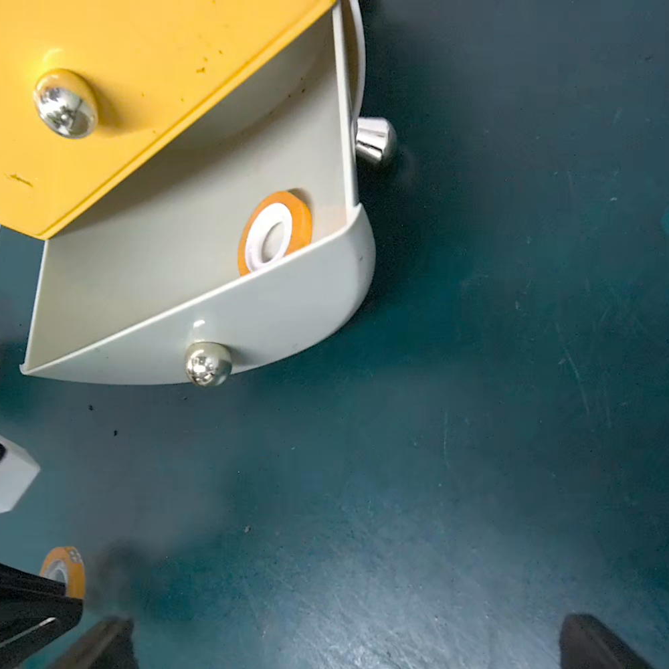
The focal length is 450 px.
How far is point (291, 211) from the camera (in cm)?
26.3
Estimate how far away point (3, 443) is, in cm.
23.7
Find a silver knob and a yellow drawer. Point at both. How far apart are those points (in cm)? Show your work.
Silver knob: pixel (61, 93), depth ≈ 18.0 cm
Yellow drawer: pixel (164, 57), depth ≈ 18.1 cm
Difference across the image ≈ 4.3 cm
Depth difference = 18.1 - 18.0 = 0.1 cm
Distance = sqrt(difference across the image^2 + depth difference^2) = sqrt(4.3^2 + 0.1^2) = 4.3 cm
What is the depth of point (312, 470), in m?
0.250
